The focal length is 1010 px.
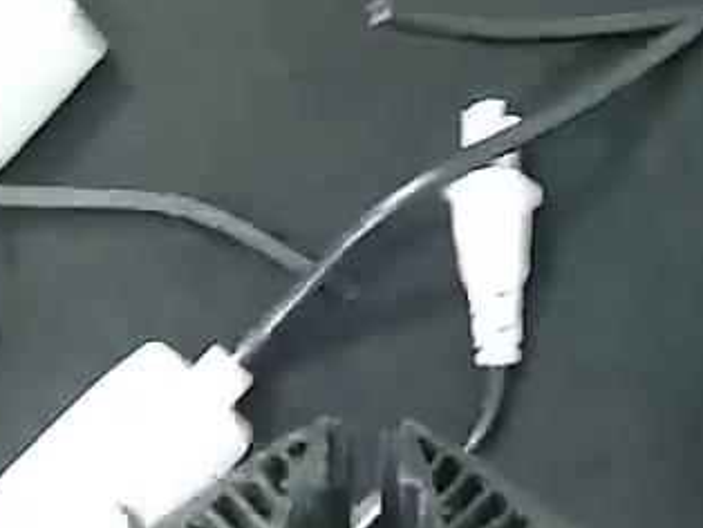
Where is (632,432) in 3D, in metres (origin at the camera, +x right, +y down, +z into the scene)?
(0.057, 0.034, 0.201)

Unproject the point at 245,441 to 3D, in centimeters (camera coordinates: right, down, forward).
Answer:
(-2.2, 3.7, 20.9)

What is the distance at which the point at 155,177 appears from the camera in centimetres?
24.3

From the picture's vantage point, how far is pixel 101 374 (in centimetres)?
23.0

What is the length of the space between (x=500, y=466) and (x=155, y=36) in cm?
13.3

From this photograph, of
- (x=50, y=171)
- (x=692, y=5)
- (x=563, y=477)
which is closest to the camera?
(x=563, y=477)

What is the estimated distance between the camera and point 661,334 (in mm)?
206

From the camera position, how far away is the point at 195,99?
0.247m

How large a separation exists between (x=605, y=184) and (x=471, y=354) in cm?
4.7

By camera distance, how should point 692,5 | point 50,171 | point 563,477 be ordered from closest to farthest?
point 563,477 < point 692,5 < point 50,171

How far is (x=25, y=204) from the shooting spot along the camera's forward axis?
24.6 centimetres

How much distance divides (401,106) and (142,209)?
0.212 ft

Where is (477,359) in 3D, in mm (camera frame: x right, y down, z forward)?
(27, 20, 211)

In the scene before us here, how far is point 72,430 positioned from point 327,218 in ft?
0.232

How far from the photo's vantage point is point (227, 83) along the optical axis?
0.246 m

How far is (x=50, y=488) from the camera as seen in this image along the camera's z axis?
0.202 meters

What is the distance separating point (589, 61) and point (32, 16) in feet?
0.415

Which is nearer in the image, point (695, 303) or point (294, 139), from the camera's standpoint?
point (695, 303)

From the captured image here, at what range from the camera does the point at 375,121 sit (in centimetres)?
23.5

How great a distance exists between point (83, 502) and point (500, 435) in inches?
3.29

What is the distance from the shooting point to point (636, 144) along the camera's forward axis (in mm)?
219

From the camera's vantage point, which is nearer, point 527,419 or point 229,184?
point 527,419

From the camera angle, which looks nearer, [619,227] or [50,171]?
[619,227]
